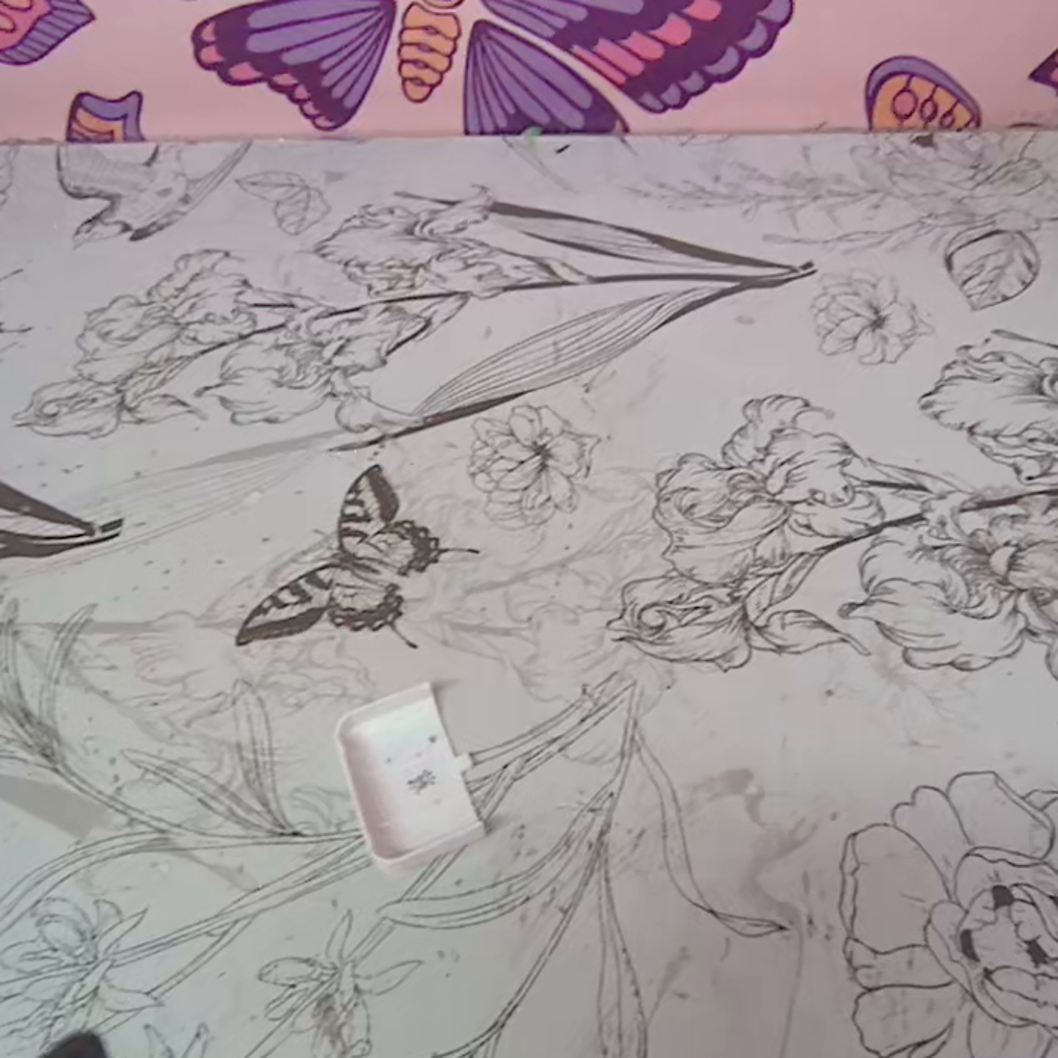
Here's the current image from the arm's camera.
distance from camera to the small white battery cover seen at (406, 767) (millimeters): 341
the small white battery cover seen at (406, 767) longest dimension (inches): 2
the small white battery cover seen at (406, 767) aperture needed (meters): 0.04
